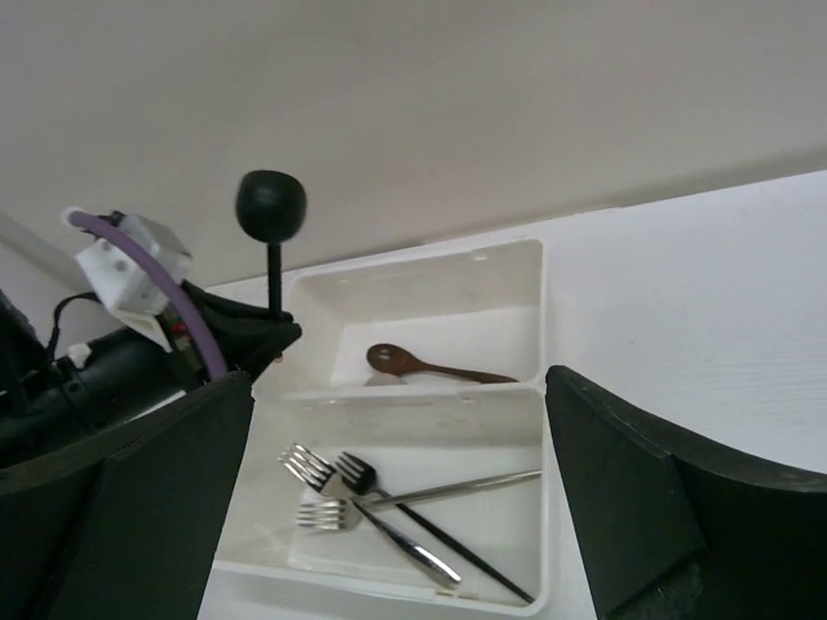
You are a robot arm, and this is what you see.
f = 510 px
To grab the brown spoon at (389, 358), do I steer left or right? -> left
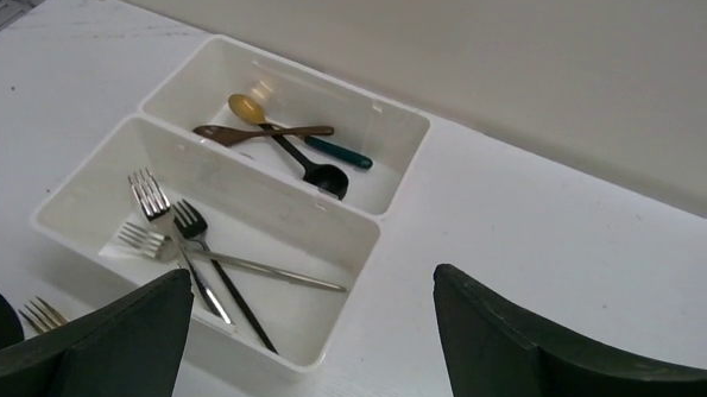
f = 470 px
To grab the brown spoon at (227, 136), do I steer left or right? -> left
